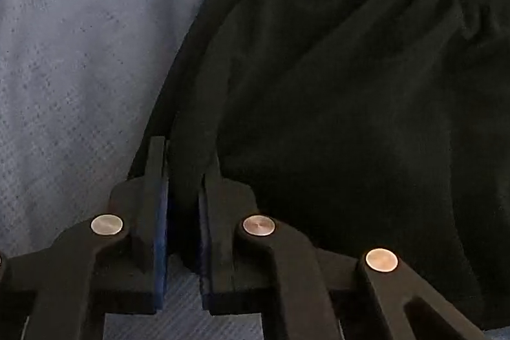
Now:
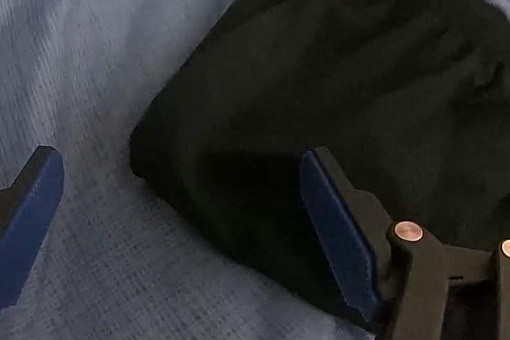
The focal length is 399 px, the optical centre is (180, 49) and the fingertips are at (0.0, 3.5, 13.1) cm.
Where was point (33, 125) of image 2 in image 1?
out of view
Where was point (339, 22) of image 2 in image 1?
[301, 14]
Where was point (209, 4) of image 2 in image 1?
[161, 32]
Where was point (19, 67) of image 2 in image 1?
out of view
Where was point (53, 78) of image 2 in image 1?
[9, 151]
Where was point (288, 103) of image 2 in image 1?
[269, 112]
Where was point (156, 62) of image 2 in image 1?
[120, 106]
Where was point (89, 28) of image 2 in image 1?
[38, 88]
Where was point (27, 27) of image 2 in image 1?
out of view
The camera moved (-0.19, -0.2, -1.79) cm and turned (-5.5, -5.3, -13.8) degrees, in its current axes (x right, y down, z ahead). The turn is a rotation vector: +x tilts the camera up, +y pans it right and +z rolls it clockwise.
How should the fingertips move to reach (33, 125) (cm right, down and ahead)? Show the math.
Same point in image 1: out of view, so can't triangulate
Depth by eye ≈ 13.6 cm
Right of the camera ≈ -5.4 cm
Down from the camera ≈ 2.7 cm
Offset = (right, down, depth) - fingertips = (-5.4, 2.7, 13.6) - (0.0, 3.5, 13.1) = (-5.4, -0.8, 0.5) cm
Between the fingers? no
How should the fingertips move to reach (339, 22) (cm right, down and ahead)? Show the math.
Same point in image 1: (301, 14)
Lens distortion: too large to triangulate
Depth by eye ≈ 15.8 cm
Right of the camera ≈ 6.7 cm
Down from the camera ≈ -1.2 cm
Offset = (right, down, depth) - fingertips = (6.7, -1.2, 15.8) - (0.0, 3.5, 13.1) = (6.7, -4.7, 2.7) cm
Between the fingers? no
